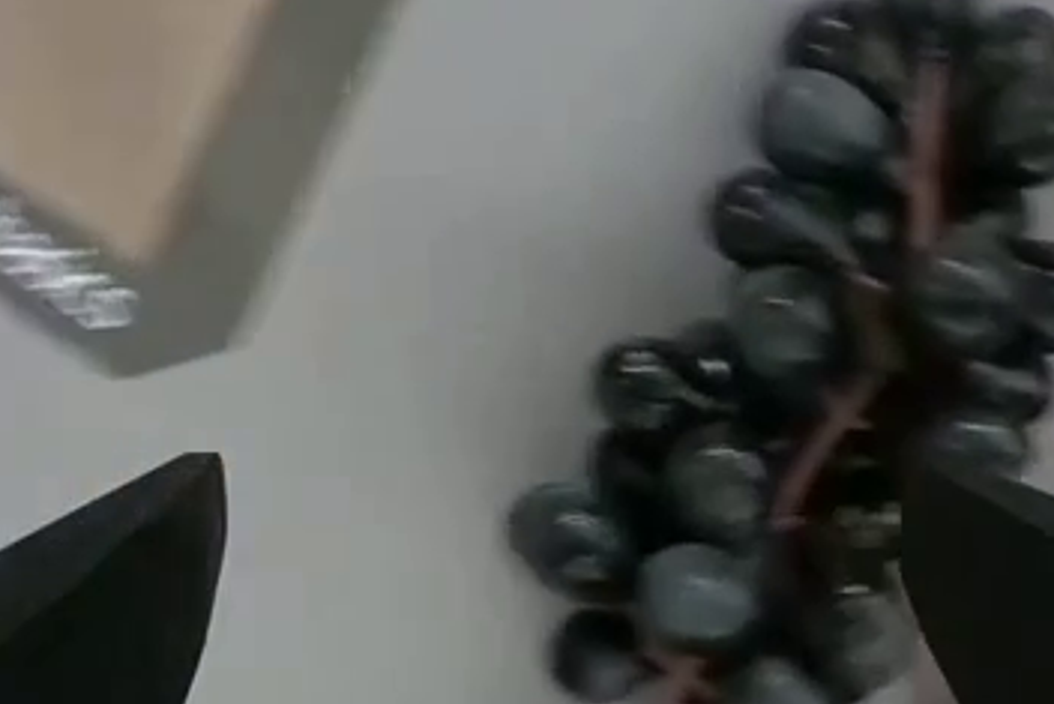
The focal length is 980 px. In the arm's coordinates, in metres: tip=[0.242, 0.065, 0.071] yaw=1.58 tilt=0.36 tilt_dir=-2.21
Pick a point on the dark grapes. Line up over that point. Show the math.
Dark grapes: pixel (824, 465)
Spot straight below the gripper: (636, 417)
Offset right in the picture ≈ 0.029 m
Offset up in the picture ≈ -0.006 m
Picture right, in the arm's axes = (cos(yaw), sin(yaw)) = (cos(1.58), sin(1.58)) = (-0.009, 1.000)
Picture up, in the arm's axes = (-sin(yaw), cos(yaw)) = (-1.000, -0.009)
Move = offset right × picture right + offset up × picture up = 0.029 × (-0.009, 1.000) + (-0.006) × (-1.000, -0.009) = (0.006, 0.029) m
New position = tip + move = (0.242, 0.065) + (0.006, 0.029) = (0.248, 0.094) m
Distance to move = √(0.006² + 0.029²) = 0.030 m
Already lined up (within 0.02 m)? 0.030 ≥ 0.02, so no
